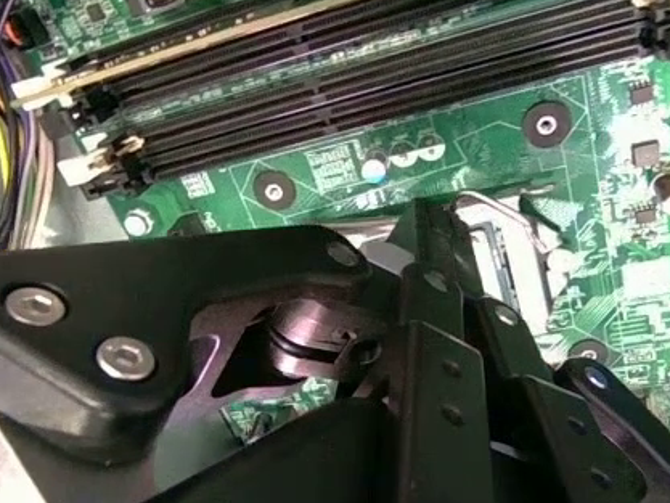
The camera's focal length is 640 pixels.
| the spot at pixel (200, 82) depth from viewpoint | 17 centimetres. |
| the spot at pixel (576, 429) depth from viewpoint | 9 centimetres. |
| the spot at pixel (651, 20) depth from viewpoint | 13 centimetres. |
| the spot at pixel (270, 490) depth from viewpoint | 7 centimetres. |
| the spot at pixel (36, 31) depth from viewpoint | 17 centimetres. |
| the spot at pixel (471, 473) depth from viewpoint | 7 centimetres. |
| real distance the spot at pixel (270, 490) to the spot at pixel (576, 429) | 5 centimetres. |
